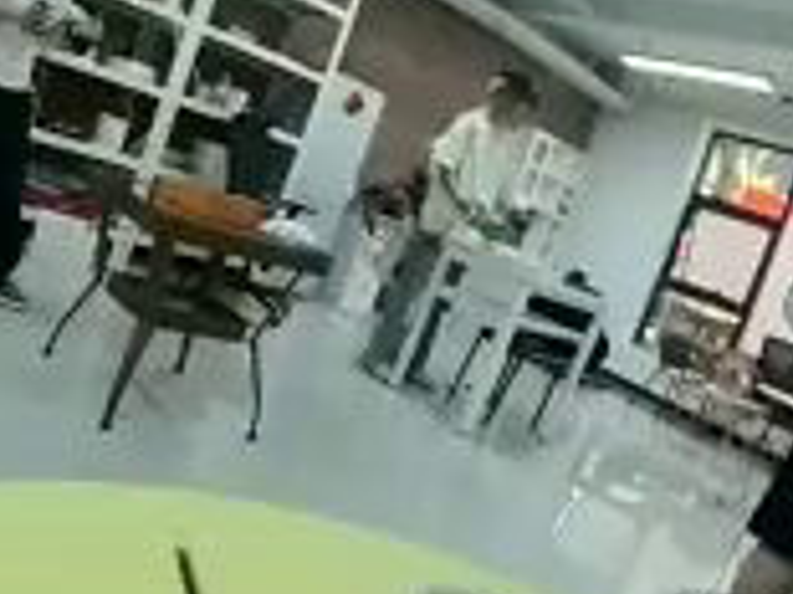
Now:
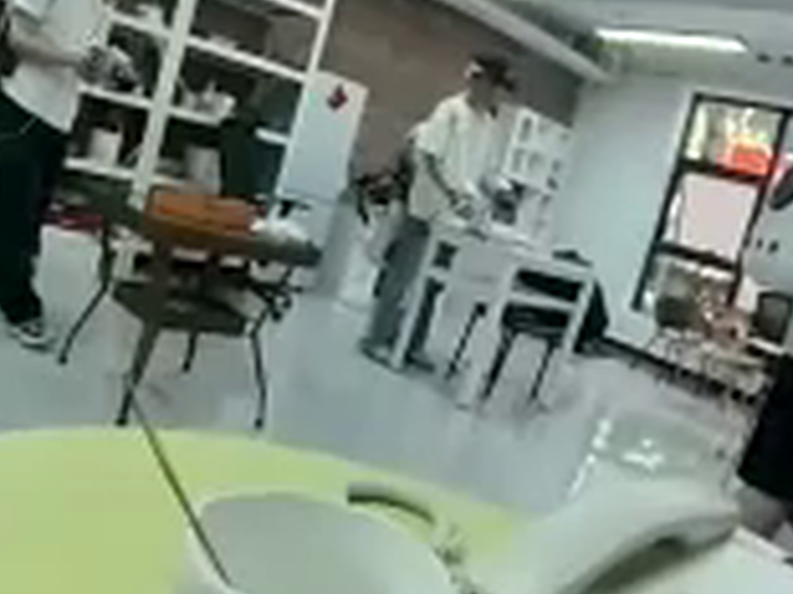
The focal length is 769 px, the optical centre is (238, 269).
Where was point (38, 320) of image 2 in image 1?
[23, 305]
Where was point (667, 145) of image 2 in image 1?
[681, 181]
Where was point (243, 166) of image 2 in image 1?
[252, 165]
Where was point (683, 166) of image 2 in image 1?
[695, 203]
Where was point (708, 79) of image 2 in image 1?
[729, 116]
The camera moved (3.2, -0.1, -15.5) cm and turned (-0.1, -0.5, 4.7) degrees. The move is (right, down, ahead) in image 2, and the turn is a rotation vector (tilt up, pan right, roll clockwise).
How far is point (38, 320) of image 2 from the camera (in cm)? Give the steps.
Same point in image 1: (23, 305)
Lens distortion: small
With the camera's turn undone = (23, 305) rotated by (0.1, 0.5, -4.7) degrees = (34, 321)
Disparity in x = 34 - 38 = -4 px, too small to triangulate
Depth ≈ 298.8 cm
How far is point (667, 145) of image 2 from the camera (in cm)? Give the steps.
Same point in image 1: (681, 181)
Lens distortion: too large to triangulate
Depth ≈ 469.7 cm
